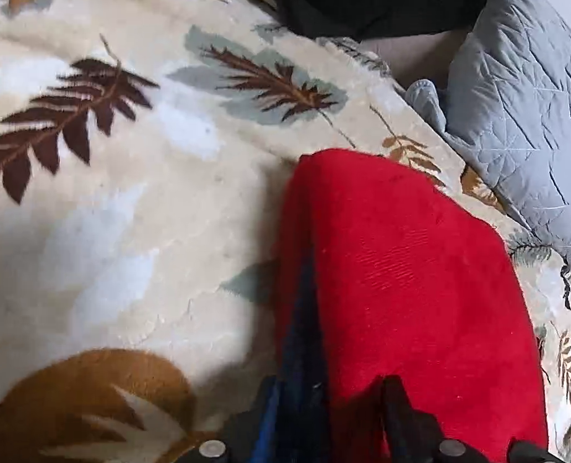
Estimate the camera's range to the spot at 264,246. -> Approximately 17.6 cm
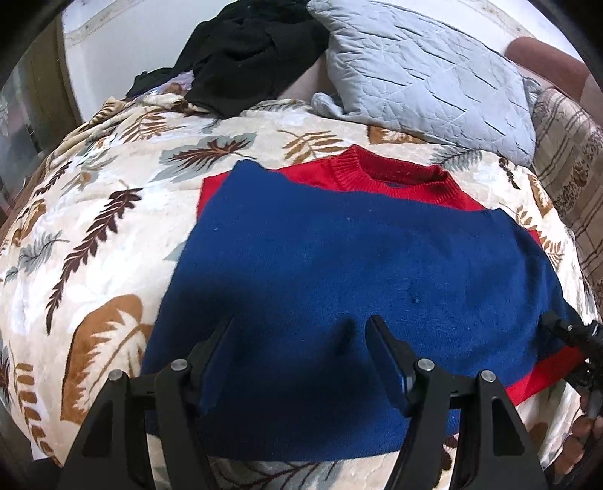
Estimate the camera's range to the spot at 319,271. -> Approximately 16.1 cm
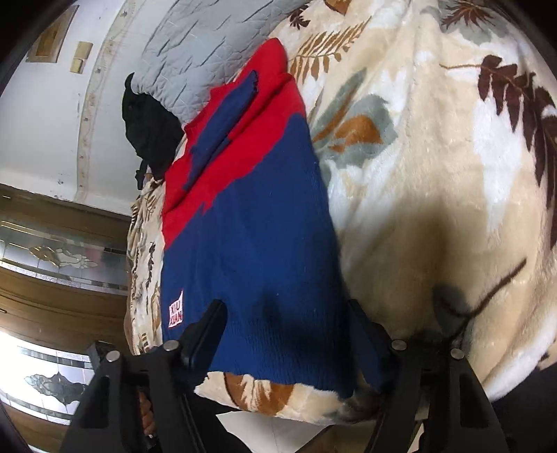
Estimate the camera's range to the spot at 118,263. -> Approximately 121.4 cm
